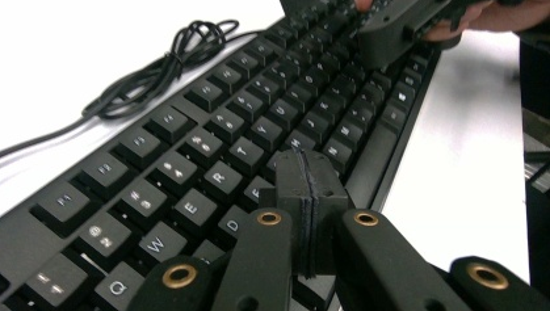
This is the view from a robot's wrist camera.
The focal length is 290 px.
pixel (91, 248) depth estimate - 4.1in
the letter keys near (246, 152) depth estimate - 5.6in
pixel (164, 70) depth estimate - 7.0in
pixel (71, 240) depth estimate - 4.2in
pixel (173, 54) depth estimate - 7.4in
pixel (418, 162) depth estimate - 7.5in
